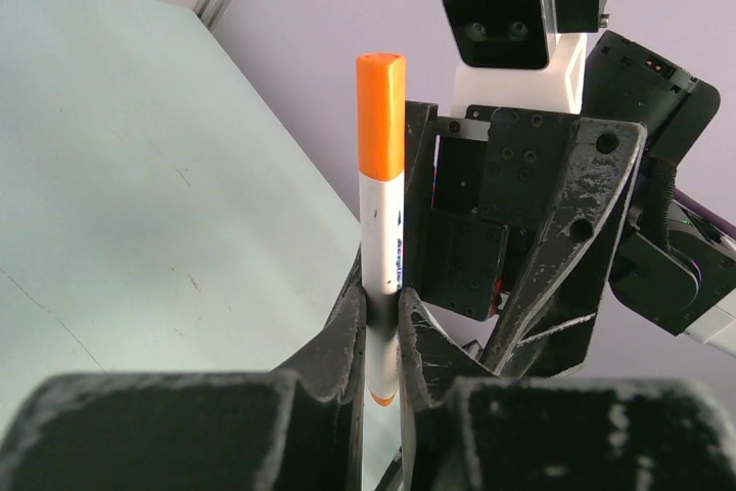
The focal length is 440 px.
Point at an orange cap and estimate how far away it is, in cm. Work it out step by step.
Location: (380, 67)
Edges: (381, 53), (381, 180)
Apparent size = 180 - 53 = 127 px
Physical size ≈ 3.1 cm
Distance = focal length * physical size / apparent size = 440 * 3.1 / 127 = 10.7 cm
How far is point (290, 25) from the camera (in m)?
0.703
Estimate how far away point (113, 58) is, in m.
0.520
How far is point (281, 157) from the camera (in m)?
0.651
